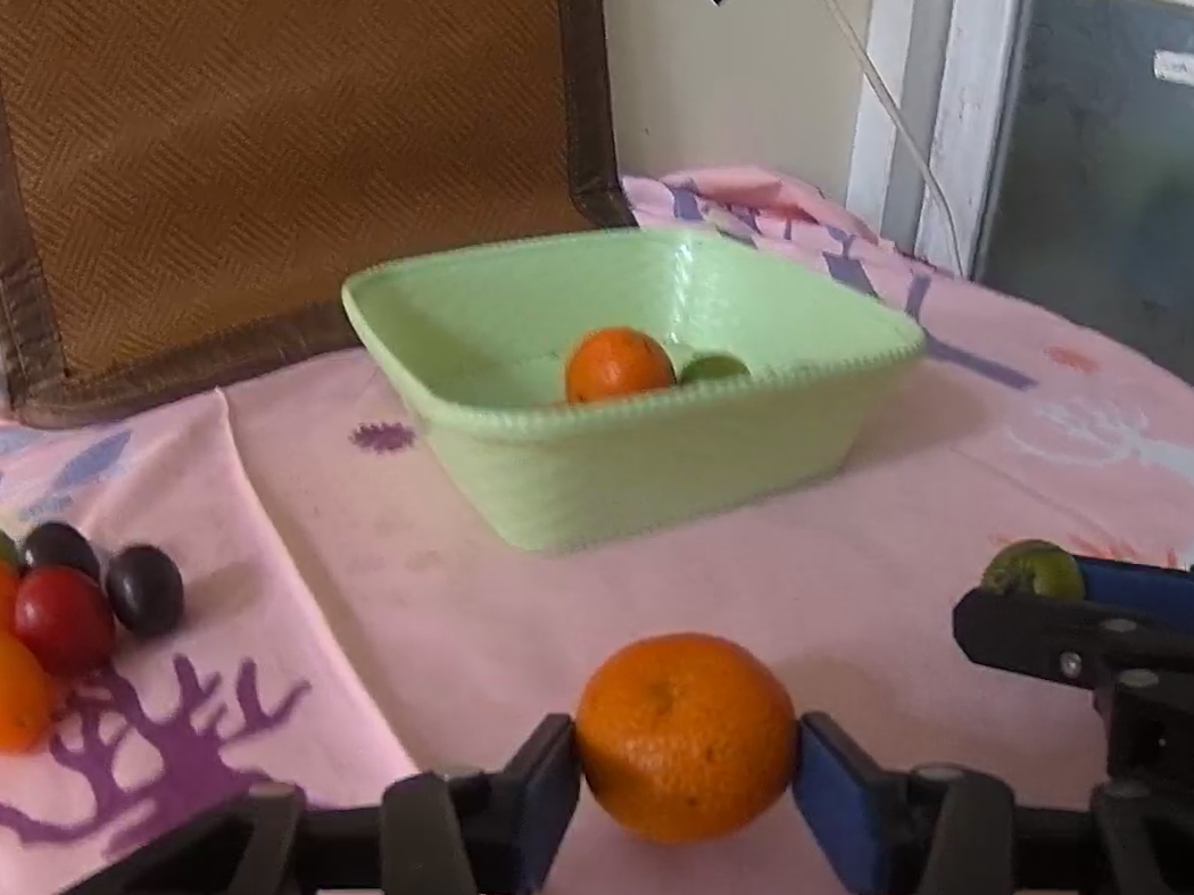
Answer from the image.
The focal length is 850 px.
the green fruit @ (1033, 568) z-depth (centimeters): 19.3
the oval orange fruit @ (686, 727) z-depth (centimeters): 13.7
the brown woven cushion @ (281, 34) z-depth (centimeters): 34.9
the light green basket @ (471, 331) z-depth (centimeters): 34.5
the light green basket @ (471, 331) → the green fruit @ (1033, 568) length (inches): 9.9
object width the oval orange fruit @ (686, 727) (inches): 1.5
